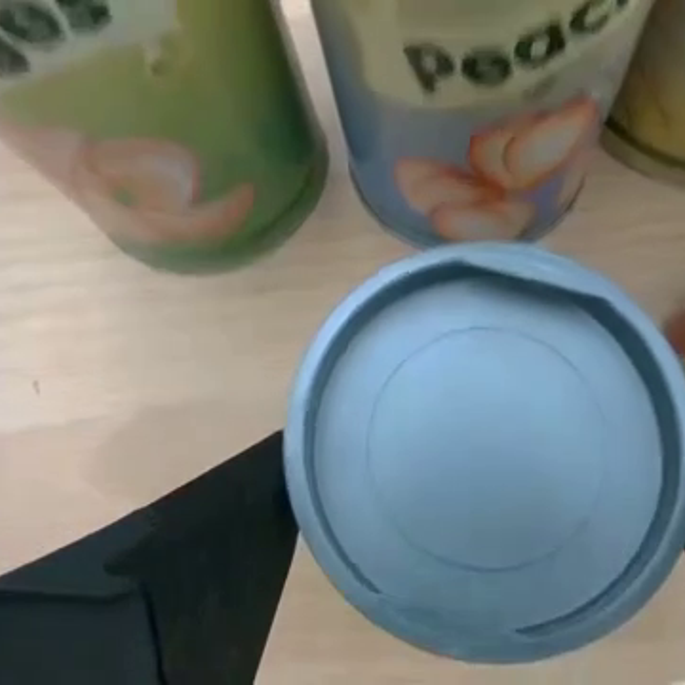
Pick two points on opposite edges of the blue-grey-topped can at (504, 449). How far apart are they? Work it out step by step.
Real size ~ 5.9 cm
Edges: (295, 513), (680, 396)
Apparent size = sqrt((680 - 295)**2 + (513 - 396)**2) = 402 px
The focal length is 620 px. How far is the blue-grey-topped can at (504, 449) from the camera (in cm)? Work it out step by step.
Depth = focal length * real size / apparent size = 620 * 5.9 / 402 = 9.1 cm
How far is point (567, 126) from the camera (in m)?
0.121
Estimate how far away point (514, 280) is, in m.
0.096
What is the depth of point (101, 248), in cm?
17.2
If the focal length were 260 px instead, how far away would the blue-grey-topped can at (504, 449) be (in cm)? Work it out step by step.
Depth = focal length * real size / apparent size = 260 * 5.9 / 402 = 3.8 cm
